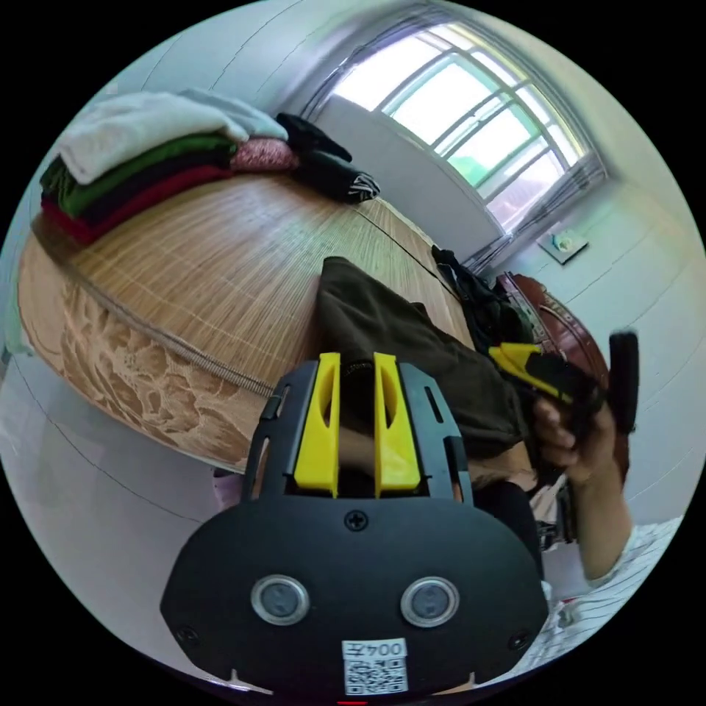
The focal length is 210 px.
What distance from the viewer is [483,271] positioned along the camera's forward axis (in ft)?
8.735

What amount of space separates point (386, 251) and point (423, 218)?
2287mm

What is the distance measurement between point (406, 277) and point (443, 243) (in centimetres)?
250.7

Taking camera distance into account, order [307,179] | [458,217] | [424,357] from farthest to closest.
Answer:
[458,217]
[307,179]
[424,357]

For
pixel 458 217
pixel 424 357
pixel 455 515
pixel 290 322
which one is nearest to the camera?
pixel 455 515

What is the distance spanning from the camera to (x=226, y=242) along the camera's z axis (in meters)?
0.306

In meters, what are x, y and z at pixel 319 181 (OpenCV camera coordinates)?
(-0.150, -0.738, 0.662)

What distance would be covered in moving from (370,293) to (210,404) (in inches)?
12.78

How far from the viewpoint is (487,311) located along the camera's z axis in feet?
3.412

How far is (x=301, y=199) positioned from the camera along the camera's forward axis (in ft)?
1.889

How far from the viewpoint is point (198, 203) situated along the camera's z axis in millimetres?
300

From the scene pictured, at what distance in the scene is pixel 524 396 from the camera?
2.588 ft

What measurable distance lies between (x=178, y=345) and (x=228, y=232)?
27.2 cm

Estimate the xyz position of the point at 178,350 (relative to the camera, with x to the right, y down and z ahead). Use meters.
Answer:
(-0.209, -0.011, 0.190)

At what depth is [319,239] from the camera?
19.67 inches

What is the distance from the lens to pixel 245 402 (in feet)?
0.749

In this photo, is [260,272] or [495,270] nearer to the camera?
[260,272]

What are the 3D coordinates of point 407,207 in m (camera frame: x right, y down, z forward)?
(0.668, -1.982, 2.232)

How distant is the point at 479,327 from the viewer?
0.993m

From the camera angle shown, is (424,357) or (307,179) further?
(307,179)

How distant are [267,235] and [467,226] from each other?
3.044m

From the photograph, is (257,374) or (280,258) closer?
(257,374)

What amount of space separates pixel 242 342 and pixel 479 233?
3.354 m
